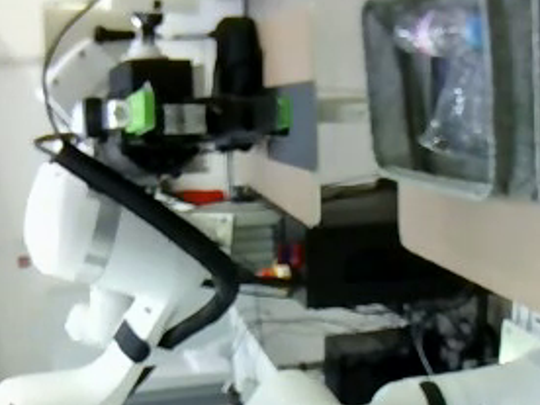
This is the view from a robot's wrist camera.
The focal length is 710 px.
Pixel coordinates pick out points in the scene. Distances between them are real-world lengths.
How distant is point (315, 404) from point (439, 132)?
approx. 34.3 cm
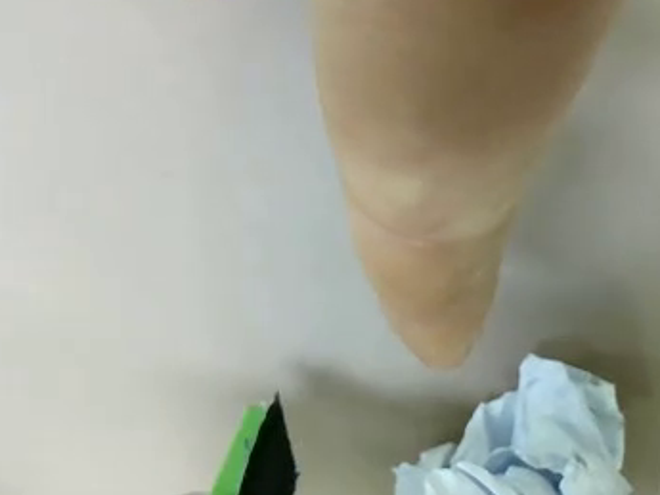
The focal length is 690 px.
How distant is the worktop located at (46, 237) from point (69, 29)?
approx. 5.4 cm
